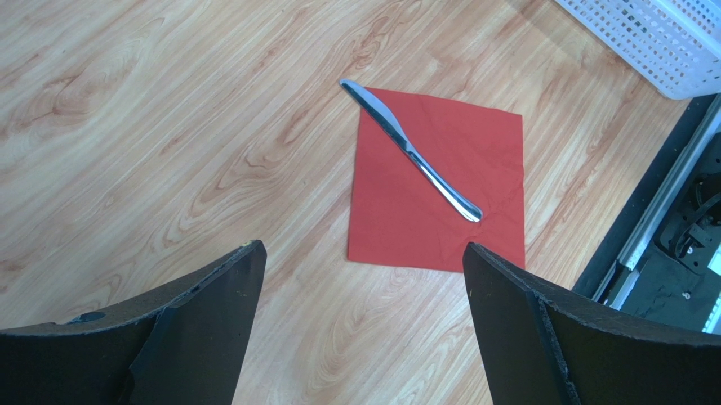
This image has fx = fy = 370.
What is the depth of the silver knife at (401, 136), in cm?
42.8
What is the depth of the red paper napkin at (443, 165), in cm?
43.5
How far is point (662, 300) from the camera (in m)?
0.431
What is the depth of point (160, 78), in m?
0.394
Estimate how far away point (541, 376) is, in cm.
8.4
